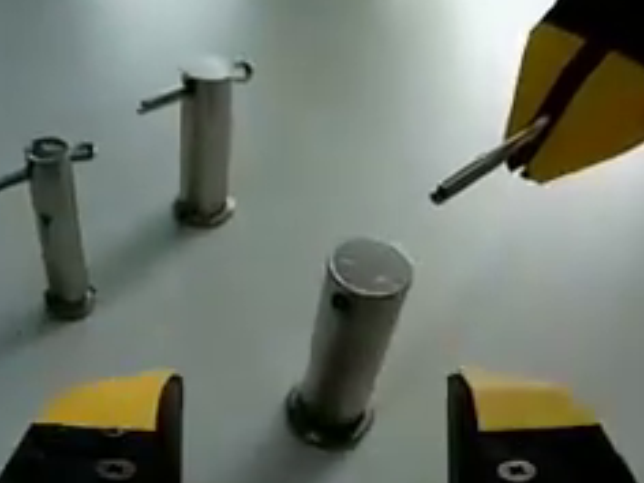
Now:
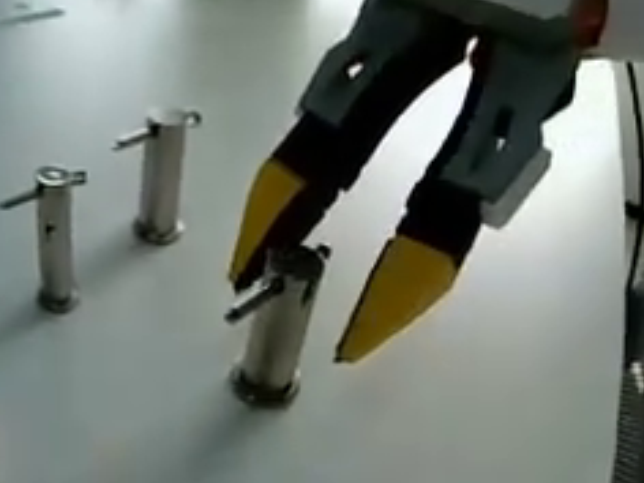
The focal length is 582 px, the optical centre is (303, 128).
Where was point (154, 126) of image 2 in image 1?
[190, 82]
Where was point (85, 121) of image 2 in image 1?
[124, 80]
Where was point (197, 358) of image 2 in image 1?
[246, 376]
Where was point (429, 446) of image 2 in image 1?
out of view
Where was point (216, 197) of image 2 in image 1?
[280, 165]
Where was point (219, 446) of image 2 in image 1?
out of view
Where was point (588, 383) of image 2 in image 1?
out of view
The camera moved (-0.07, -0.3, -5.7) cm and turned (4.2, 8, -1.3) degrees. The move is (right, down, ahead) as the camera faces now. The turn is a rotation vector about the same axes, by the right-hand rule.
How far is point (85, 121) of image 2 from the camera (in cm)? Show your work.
Same point in image 1: (124, 80)
Lens distortion: too large to triangulate
Estimated depth ~ 37.3 cm
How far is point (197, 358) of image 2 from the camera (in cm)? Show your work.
Same point in image 1: (246, 376)
Lens distortion: too large to triangulate
Estimated depth ~ 21.8 cm
